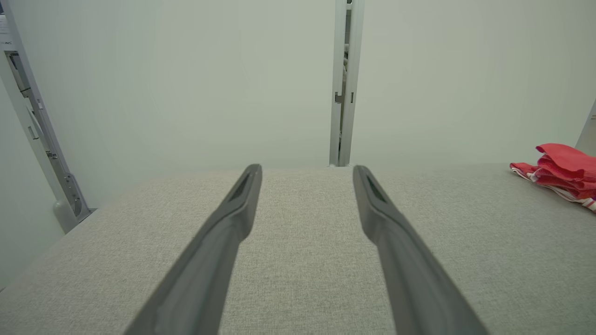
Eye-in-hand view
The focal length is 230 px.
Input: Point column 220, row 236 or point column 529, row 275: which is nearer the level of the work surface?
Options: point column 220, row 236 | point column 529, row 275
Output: point column 529, row 275
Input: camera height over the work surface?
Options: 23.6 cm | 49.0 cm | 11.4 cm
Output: 23.6 cm
